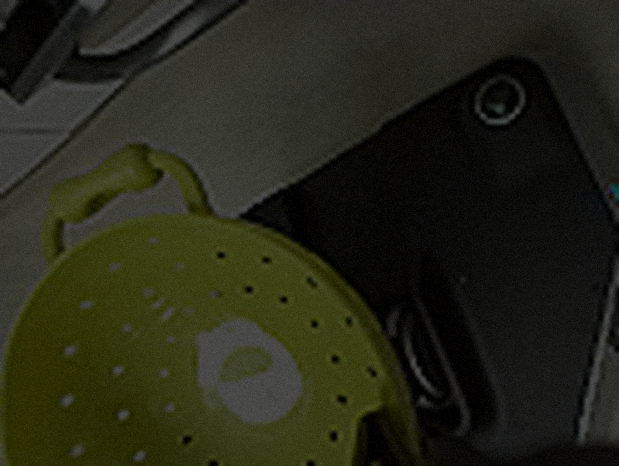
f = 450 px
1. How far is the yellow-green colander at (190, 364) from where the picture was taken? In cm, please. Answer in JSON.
{"value_cm": 18.1}
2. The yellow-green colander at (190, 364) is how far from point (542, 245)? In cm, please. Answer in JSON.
{"value_cm": 43.5}
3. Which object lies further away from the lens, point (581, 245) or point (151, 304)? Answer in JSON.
{"value": "point (581, 245)"}
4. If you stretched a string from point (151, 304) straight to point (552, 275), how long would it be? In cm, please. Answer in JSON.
{"value_cm": 44.7}
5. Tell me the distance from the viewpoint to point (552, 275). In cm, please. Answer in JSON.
{"value_cm": 48.0}
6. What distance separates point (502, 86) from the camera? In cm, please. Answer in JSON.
{"value_cm": 50.4}
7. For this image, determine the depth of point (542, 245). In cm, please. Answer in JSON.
{"value_cm": 48.8}
